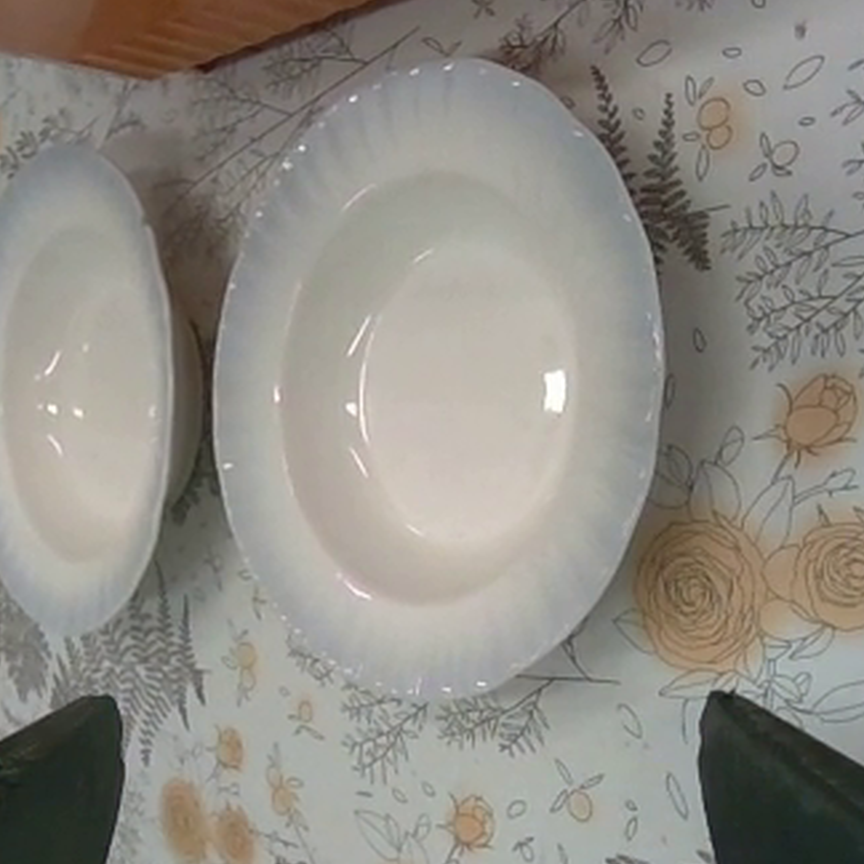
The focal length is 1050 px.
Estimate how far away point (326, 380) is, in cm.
35.6
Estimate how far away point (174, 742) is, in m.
0.479
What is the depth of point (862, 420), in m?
0.246
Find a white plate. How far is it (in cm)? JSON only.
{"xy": [438, 342], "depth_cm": 32.8}
